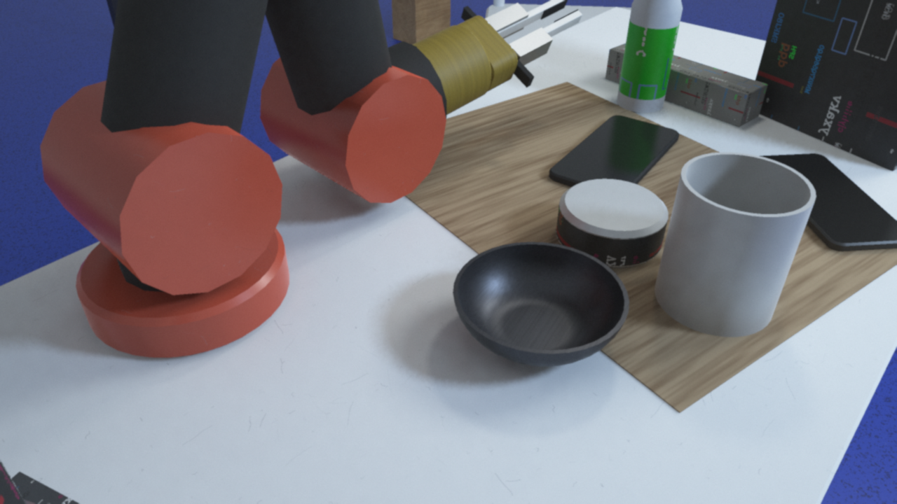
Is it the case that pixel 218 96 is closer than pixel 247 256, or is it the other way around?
pixel 218 96

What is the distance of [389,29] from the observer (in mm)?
3018

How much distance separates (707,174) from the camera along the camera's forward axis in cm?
49.3

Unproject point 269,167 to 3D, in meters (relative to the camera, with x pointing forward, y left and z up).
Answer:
(0.444, 0.114, 0.054)

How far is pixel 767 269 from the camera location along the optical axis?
1.462ft

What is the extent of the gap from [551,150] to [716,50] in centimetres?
38.6

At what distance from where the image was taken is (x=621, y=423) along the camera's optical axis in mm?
419

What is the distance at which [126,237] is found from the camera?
0.394 m

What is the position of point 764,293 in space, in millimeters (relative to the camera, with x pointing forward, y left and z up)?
(460, -208, -27)

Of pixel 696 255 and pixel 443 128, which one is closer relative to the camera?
pixel 696 255

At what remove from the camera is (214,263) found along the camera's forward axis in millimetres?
446

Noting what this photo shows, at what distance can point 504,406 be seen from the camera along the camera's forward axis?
1.409ft

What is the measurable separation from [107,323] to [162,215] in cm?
9.6

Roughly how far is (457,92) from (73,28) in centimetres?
301.7

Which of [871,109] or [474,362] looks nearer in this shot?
[474,362]

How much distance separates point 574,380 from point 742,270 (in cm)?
12.8

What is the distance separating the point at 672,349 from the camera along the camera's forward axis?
1.538 ft
